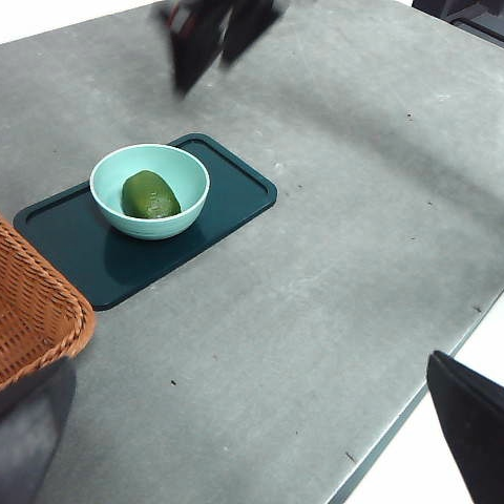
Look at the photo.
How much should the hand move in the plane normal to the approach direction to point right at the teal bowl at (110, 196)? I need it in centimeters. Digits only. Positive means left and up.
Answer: [+16, -5]
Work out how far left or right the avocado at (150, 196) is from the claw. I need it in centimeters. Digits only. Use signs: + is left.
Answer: +11
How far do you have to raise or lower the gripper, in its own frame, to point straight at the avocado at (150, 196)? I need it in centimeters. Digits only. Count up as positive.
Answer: -5
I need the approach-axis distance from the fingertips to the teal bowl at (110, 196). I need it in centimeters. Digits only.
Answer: 40
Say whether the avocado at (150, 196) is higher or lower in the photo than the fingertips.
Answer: higher
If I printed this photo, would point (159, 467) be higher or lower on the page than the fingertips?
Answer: lower
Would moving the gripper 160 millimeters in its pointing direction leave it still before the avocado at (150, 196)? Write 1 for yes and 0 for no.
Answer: 1
